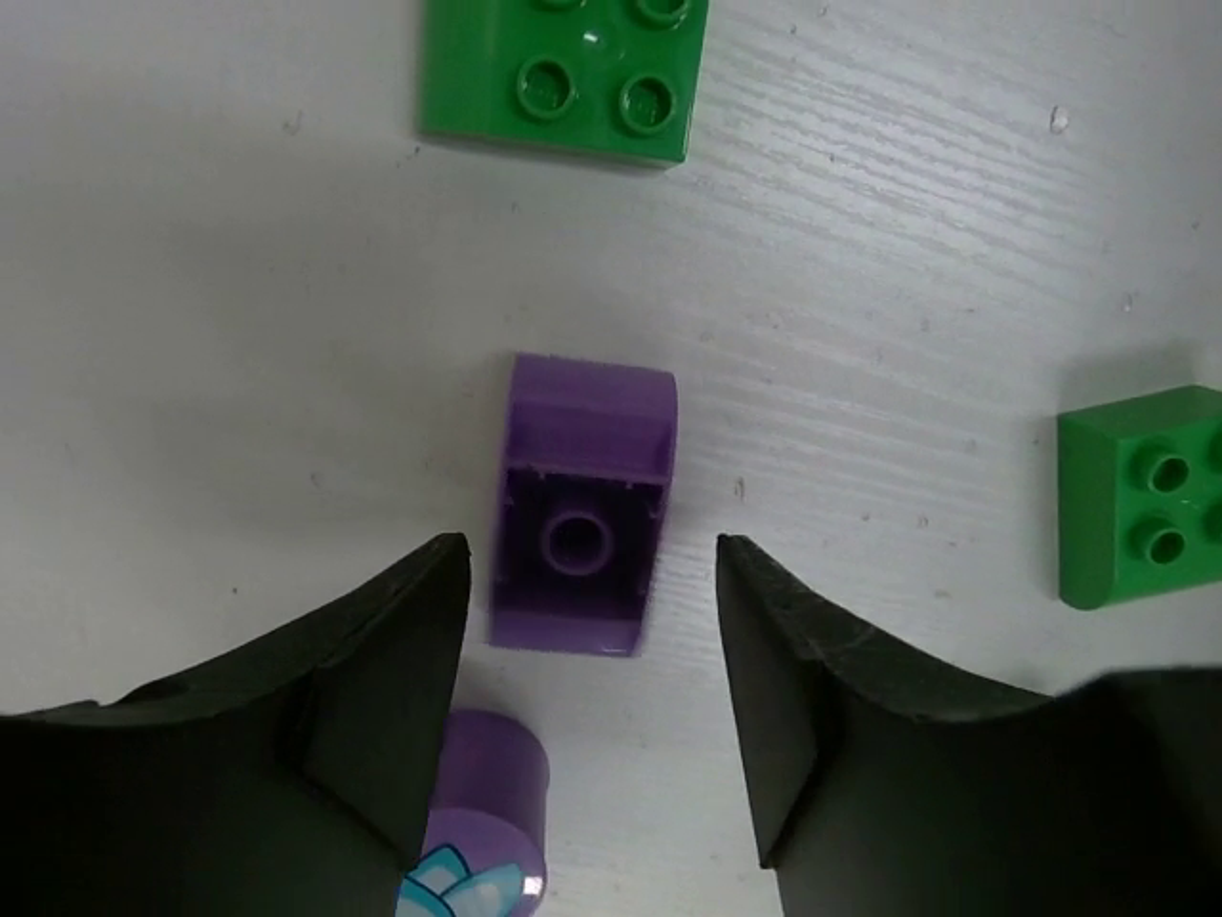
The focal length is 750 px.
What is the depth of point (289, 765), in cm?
7.2
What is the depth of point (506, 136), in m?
0.120
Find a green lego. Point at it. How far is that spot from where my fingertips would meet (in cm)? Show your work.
Where the fingertips would meet: pixel (586, 550), depth ~ 14.9 cm
Green lego: pixel (579, 75), depth ~ 11.7 cm
Forward = object depth - fingertip depth = 11.7 - 14.9 = -3.2 cm
Right of the fingertips ~ 0.0 cm
Down from the fingertips ~ -7.8 cm
Total distance = sqrt(forward**2 + right**2 + down**2) = sqrt((-3.2)**2 + 0.0**2 + (-7.8)**2) = 8.4 cm
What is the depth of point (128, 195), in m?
0.136
